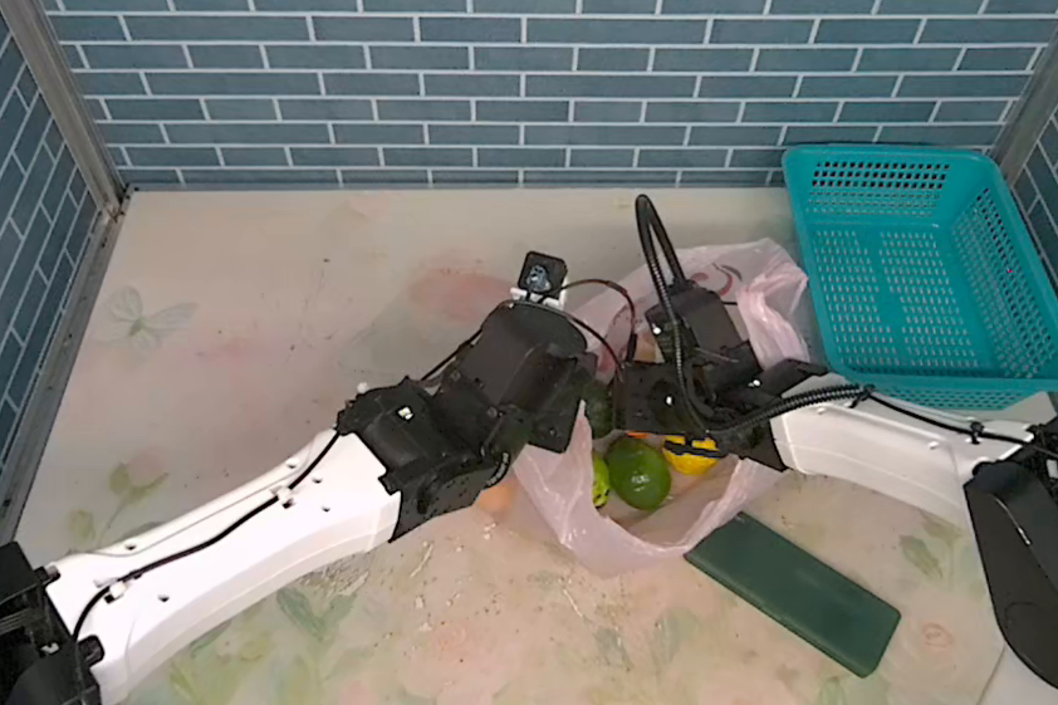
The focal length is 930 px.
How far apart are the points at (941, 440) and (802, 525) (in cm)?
41.5
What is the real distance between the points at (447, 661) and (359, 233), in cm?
56.0
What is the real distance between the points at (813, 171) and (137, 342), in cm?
84.7
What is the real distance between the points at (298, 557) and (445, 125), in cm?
77.2
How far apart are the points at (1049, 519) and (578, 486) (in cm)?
36.1
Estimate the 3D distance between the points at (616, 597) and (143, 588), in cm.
54.6
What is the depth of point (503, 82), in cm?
115.1
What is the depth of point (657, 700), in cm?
83.5
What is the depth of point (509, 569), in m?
0.91
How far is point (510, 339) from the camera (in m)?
0.58
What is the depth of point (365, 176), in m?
1.28
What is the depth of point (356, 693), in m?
0.84
